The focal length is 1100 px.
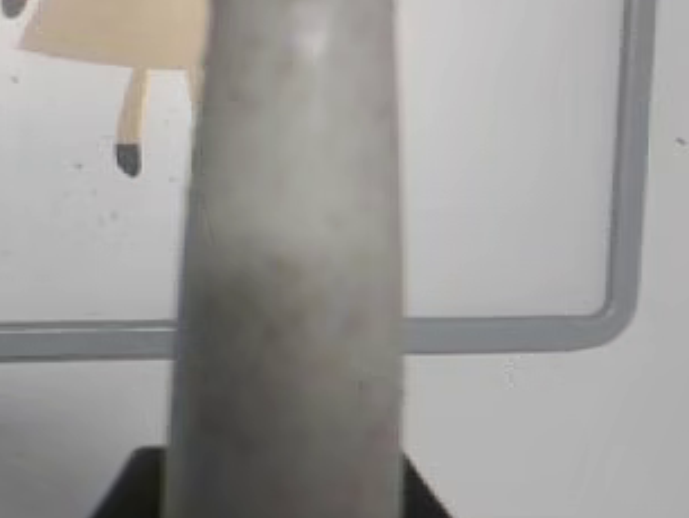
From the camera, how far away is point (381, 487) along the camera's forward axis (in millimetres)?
78

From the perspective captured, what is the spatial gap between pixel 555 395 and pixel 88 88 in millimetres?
126

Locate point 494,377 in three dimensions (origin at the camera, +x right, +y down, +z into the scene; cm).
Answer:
(3.5, 2.7, 25.7)

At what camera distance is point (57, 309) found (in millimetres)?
230

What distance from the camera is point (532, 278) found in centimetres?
25.3

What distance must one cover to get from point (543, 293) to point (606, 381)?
0.092 feet

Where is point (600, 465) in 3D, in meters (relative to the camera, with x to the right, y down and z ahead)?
(0.060, 0.049, 0.264)

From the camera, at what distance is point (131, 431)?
0.791 feet

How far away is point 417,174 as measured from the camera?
0.245m

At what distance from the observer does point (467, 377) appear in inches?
10.07

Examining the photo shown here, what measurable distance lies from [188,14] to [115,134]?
29mm

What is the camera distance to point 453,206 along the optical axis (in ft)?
0.812

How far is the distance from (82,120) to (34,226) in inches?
0.95

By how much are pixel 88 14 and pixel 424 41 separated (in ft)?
0.235

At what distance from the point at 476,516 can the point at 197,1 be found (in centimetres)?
13.2

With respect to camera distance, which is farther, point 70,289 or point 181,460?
point 70,289

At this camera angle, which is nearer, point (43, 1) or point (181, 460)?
point (181, 460)

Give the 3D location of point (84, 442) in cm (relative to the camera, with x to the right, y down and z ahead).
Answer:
(-5.7, 4.0, 23.9)

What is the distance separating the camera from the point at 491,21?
24.6 cm

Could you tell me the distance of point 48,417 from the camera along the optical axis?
23.7cm
